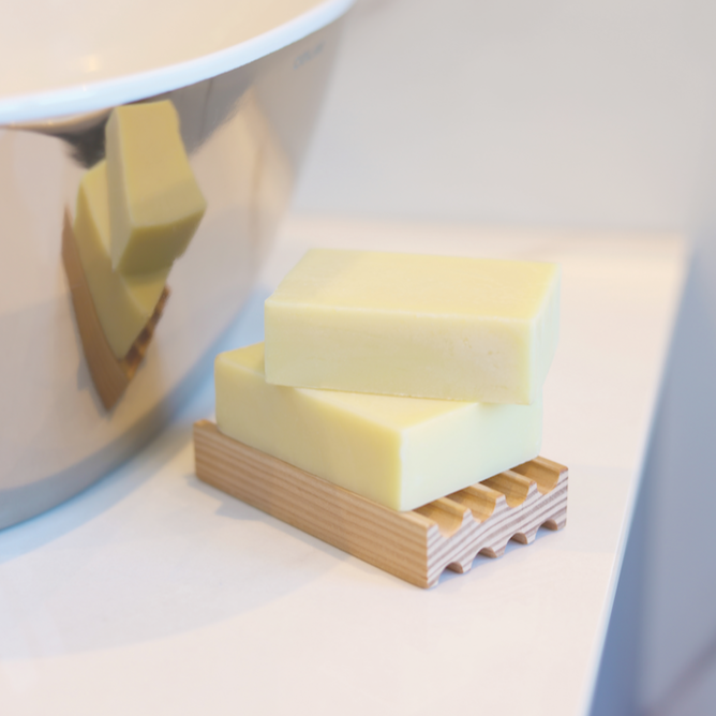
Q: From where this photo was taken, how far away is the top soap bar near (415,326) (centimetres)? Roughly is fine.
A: 40 centimetres.
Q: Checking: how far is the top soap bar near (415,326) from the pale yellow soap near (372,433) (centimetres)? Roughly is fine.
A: 3 centimetres.
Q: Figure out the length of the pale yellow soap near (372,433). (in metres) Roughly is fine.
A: 0.10 metres.
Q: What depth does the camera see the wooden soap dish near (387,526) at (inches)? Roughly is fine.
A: 16 inches.
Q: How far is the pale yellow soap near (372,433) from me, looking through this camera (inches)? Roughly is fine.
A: 16 inches.
